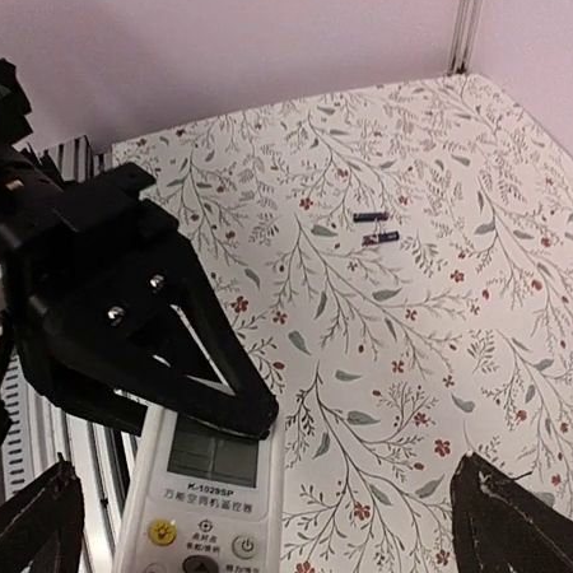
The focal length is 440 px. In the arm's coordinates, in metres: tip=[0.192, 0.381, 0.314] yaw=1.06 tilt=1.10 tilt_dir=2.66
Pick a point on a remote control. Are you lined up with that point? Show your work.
Remote control: pixel (201, 497)
Going straight down, the gripper lands at: (273, 503)
Gap right in the image ≈ -0.022 m
Gap up in the image ≈ 0.002 m
Image right, in the arm's axes = (cos(yaw), sin(yaw)) = (cos(1.06), sin(1.06)) = (0.489, 0.872)
Image up, in the arm's axes = (-sin(yaw), cos(yaw)) = (-0.872, 0.489)
Move = gap right · image right + gap up · image up = -0.022 · (0.489, 0.872) + 0.002 · (-0.872, 0.489) = (-0.013, -0.018) m
New position = tip + move = (0.192, 0.381) + (-0.013, -0.018) = (0.179, 0.363) m
Length of the move = √((-0.013)² + (-0.018)²) = 0.022 m
Lined up (within 0.02 m)? 0.022 ≥ 0.02, so no
